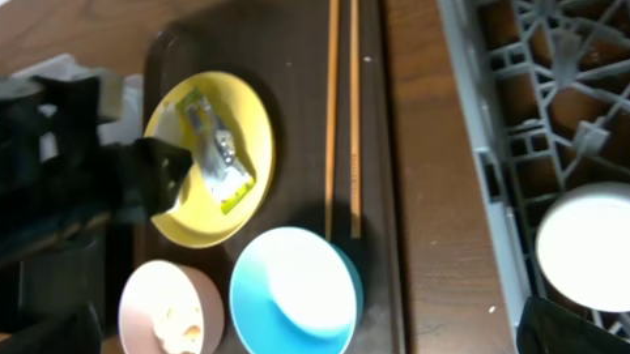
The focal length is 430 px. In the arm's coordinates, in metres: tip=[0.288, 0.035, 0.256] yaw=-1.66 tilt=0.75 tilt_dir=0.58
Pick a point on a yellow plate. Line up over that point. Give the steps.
Yellow plate: at (195, 226)
Spot straight below the gripper: (476, 268)
Offset right in the image ≈ -0.283 m
Offset up in the image ≈ 0.033 m
Image right, in the arm's axes = (cos(yaw), sin(yaw)) = (cos(-1.66), sin(-1.66)) = (-0.089, -0.996)
Image up, in the arm's axes = (-sin(yaw), cos(yaw)) = (0.996, -0.089)
Move = offset right × image right + offset up × image up = -0.283 × (-0.089, -0.996) + 0.033 × (0.996, -0.089) = (0.058, 0.279) m
Target = tip + move = (0.288, 0.035) + (0.058, 0.279) = (0.346, 0.314) m
Length of the move = √(0.058² + 0.279²) = 0.285 m
Lined up before moving (within 0.02 m)? 0.285 ≥ 0.02, so no
